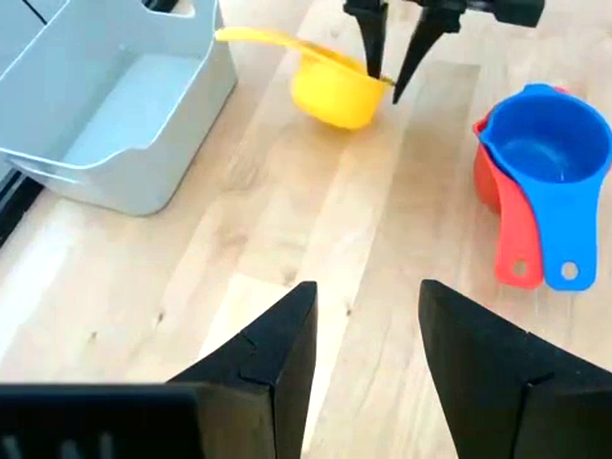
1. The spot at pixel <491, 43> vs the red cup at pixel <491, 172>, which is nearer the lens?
The red cup at pixel <491, 172>.
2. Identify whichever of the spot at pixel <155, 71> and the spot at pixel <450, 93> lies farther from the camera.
The spot at pixel <155, 71>.
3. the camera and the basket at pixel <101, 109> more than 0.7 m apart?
Nope.
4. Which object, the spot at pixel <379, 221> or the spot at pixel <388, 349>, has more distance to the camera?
The spot at pixel <379, 221>.
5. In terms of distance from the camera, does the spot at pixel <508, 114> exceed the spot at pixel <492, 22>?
Nope.
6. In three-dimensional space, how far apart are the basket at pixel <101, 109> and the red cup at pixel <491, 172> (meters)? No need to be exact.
0.37 m.
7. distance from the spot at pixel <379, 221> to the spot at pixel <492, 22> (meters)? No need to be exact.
0.25 m.
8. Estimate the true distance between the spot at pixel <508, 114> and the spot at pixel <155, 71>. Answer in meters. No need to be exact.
0.34 m.
